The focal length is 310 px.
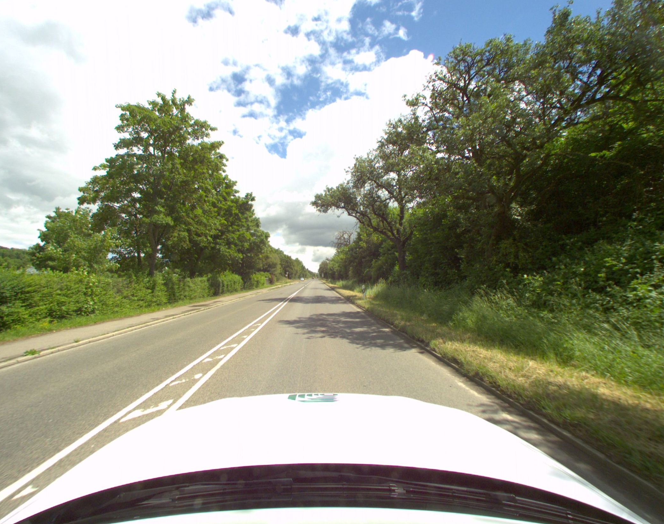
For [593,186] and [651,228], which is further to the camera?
[593,186]

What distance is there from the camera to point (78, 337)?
849cm

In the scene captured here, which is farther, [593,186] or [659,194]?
[593,186]

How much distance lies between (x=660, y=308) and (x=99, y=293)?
1842cm

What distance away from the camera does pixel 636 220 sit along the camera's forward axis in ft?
31.9

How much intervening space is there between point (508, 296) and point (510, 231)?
2551mm

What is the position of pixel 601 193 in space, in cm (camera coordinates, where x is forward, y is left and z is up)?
(1237, -991, 248)

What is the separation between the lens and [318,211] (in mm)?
23397

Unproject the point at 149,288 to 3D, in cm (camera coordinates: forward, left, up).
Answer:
(1792, 1120, -160)

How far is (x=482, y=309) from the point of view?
848 centimetres

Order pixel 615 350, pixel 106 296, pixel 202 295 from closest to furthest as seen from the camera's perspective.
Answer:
pixel 615 350
pixel 106 296
pixel 202 295

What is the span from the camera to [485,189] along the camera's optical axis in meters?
8.49

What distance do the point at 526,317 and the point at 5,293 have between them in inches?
595

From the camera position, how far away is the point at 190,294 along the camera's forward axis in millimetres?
23988

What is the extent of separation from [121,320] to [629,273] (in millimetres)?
16355

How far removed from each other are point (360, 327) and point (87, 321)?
1047 cm

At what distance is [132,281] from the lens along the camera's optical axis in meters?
16.8

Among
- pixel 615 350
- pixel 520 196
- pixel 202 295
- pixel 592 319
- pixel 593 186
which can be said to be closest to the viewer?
pixel 615 350

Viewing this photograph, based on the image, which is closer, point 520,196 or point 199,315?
point 520,196

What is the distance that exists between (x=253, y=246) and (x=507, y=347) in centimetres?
3838

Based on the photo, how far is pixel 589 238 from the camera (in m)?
10.4

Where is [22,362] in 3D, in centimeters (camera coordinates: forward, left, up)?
(610, 675, -214)

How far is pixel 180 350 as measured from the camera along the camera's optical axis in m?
6.67
